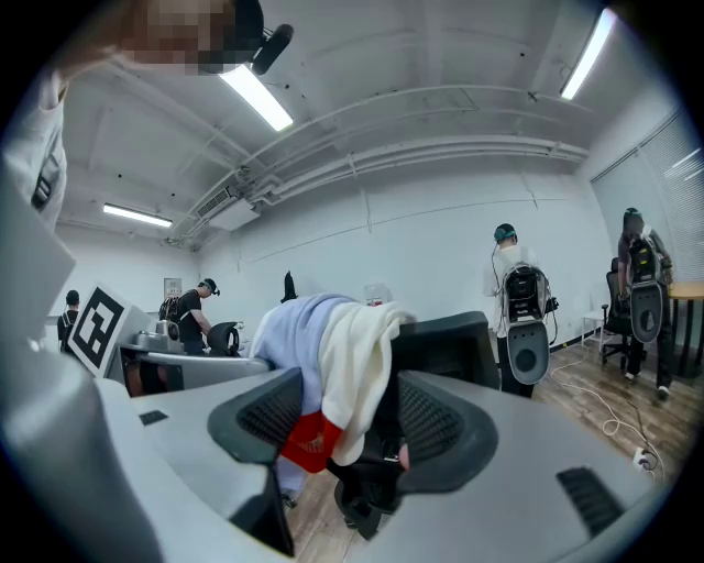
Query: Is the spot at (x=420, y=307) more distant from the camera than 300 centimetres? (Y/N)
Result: N
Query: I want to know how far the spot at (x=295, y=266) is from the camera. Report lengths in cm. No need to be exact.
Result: 239
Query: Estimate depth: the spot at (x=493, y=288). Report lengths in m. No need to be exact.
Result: 1.05
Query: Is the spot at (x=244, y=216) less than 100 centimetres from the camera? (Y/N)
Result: N
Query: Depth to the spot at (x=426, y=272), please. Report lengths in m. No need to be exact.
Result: 1.86
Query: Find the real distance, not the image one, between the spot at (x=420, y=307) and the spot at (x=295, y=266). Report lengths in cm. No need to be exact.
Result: 183
